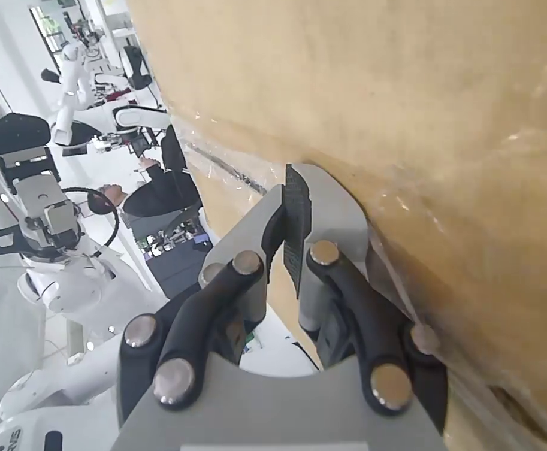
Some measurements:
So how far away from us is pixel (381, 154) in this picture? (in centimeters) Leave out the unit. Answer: 8.5
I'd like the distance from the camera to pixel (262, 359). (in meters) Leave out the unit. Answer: 0.641
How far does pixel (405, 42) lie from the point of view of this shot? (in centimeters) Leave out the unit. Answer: 6.0
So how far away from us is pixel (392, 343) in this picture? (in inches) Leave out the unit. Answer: 2.6
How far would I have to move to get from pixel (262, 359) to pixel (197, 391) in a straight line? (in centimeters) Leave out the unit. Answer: 63.4
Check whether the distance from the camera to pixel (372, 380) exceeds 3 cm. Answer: Yes.
